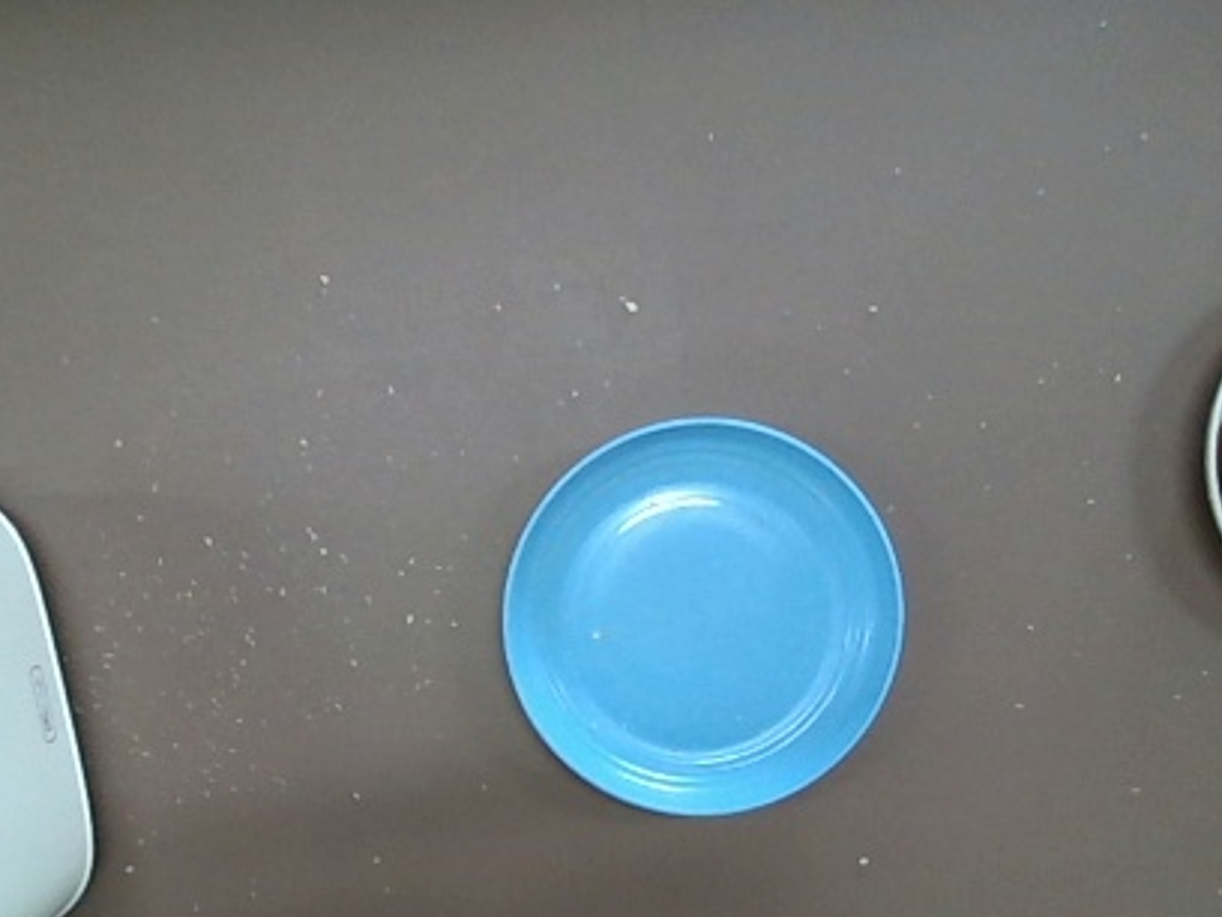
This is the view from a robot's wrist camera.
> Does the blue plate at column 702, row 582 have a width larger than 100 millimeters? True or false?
True
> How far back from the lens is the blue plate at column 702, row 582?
588 millimeters
